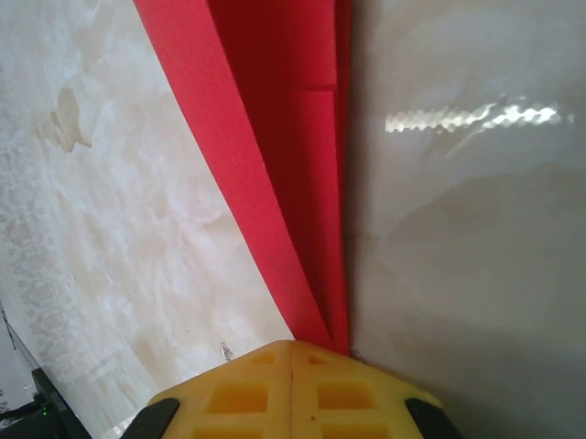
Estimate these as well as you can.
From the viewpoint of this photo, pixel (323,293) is 7.5 centimeters away.
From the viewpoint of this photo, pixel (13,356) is 58.8 centimeters away.
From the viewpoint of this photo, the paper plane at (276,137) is 6.3 centimeters away.
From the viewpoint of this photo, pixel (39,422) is 37.3 centimeters away.
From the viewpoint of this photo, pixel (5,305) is 51.9 centimeters away.
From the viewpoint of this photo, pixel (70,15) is 12.8 centimeters away.
